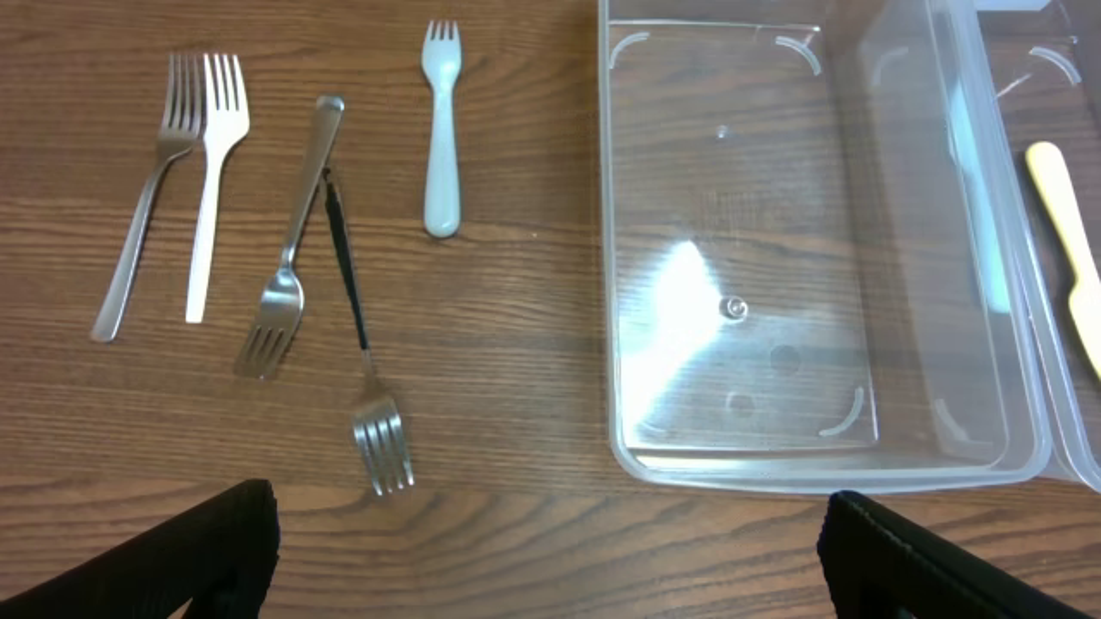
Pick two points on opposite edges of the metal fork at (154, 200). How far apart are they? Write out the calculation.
True size ≈ 18.5 cm
Edges: (116, 334), (195, 59)
Apparent size = √((195 − 116)² + (334 − 59)²) = 286 px
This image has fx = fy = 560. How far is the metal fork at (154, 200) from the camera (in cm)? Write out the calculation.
Distance = focal length × true size / apparent size = 560 × 18.5 / 286 = 36.2 cm
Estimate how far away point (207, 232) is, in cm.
33.7
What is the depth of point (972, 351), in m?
0.340
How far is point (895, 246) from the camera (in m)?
0.355
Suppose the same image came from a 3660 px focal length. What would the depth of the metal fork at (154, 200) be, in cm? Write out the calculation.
Distance = focal length × true size / apparent size = 3660 × 18.5 / 286 = 236.7 cm
